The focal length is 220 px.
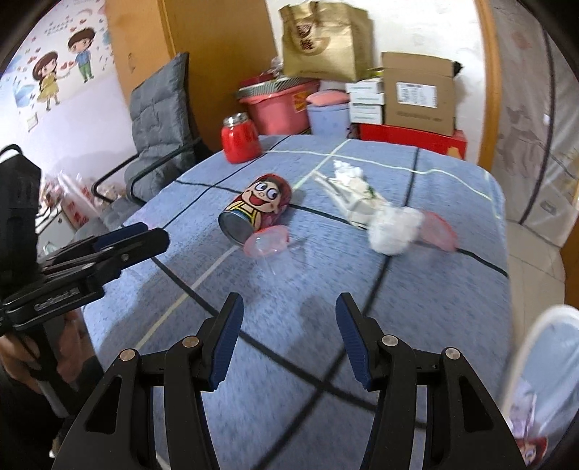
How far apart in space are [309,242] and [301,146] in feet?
0.97

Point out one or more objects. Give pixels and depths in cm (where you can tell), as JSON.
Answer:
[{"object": "white-rimmed bin", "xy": [543, 380]}, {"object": "metal lid", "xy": [236, 119], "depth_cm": 40.8}, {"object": "white tissue wad", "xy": [393, 230], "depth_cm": 18.1}, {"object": "red cartoon can", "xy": [257, 206], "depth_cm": 22.5}, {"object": "crumpled white wrapper", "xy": [349, 197], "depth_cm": 21.2}]

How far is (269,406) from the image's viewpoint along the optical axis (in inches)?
4.71

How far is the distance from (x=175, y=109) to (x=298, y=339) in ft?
2.05

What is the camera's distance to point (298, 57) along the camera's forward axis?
58.0cm

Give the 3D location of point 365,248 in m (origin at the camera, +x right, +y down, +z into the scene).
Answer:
(0.076, 0.005, 0.211)

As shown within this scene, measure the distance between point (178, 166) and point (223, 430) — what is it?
63.4 centimetres

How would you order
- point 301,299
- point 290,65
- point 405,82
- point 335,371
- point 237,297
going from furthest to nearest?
point 290,65 > point 405,82 > point 301,299 > point 335,371 > point 237,297

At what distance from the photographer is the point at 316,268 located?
0.675 feet

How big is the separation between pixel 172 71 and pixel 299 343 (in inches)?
26.95

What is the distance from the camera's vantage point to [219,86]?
2.236 feet

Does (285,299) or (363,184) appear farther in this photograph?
(363,184)

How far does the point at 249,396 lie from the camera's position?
12.7cm

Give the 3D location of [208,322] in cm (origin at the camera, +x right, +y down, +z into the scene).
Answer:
(-3.5, 3.5, 9.0)

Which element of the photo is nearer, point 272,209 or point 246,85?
point 272,209

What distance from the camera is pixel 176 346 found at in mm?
70

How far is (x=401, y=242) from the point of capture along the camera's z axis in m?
0.18

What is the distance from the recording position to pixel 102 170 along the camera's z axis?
0.97 metres
